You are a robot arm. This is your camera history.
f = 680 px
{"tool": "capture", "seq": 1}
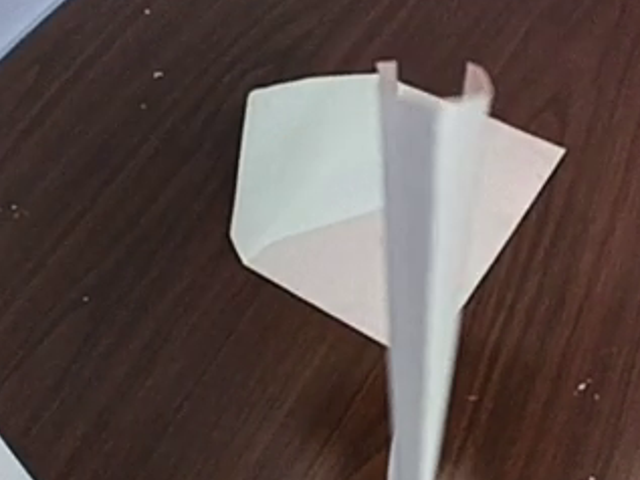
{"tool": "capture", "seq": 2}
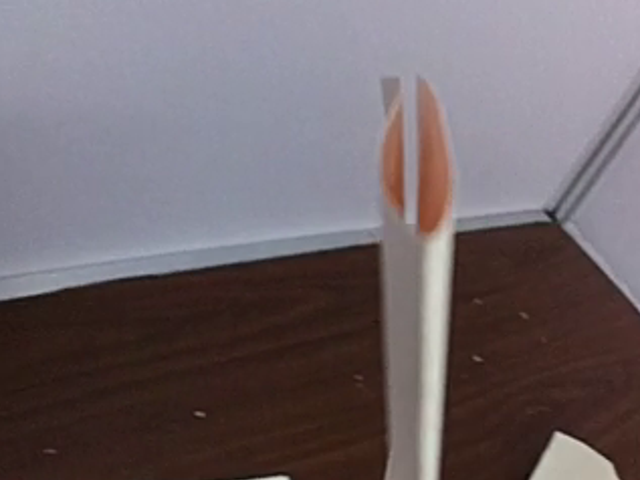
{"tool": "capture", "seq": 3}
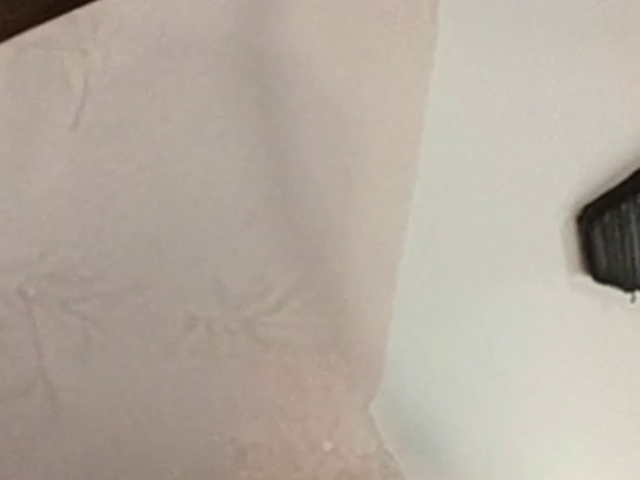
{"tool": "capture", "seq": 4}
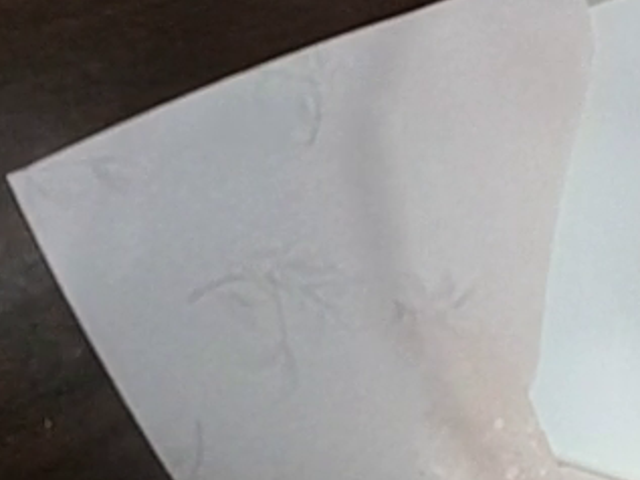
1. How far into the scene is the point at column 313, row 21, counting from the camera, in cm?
10.9
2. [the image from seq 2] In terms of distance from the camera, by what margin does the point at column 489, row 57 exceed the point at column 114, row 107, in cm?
17.4
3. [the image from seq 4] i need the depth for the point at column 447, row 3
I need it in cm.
12.6
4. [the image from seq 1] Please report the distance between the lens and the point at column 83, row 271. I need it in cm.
37.8
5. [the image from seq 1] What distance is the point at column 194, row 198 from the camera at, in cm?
39.6
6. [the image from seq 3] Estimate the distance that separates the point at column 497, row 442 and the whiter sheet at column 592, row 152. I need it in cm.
6.0
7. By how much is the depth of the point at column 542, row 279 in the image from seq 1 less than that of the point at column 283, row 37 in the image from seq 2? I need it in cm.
16.1
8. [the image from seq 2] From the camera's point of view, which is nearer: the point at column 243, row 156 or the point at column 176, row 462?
point at column 176, row 462
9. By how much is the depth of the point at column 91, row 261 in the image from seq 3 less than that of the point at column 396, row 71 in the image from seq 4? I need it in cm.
3.0
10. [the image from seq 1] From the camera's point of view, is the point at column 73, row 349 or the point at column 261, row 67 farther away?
point at column 261, row 67
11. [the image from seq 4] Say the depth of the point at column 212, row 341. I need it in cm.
9.3
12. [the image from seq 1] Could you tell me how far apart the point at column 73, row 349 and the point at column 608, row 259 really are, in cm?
28.9
